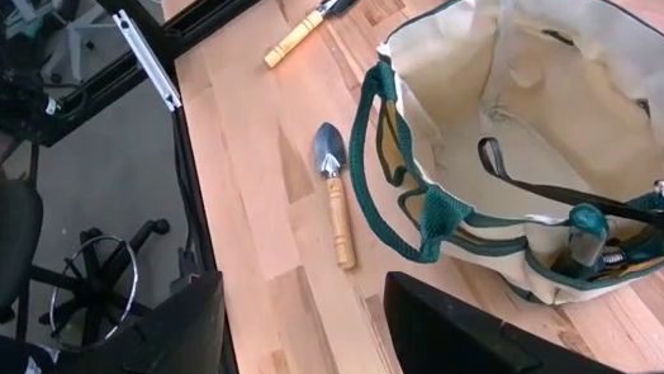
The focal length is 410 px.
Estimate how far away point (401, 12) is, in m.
0.483
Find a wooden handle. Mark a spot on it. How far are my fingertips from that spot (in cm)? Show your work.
Where the fingertips would meet: at (311, 285), depth ≈ 10.9 cm
Wooden handle: at (306, 27), depth ≈ 53.6 cm
Ahead = object depth - fingertip depth = 53.6 - 10.9 = 42.7 cm
Right of the fingertips ≈ 3.4 cm
Down from the fingertips ≈ -26.5 cm
Straight-line distance = √(ahead² + right² + down²) = √(42.7² + 3.4² + (-26.5)²) = 50.4 cm
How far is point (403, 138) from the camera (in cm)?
24.9
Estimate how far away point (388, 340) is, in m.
0.346
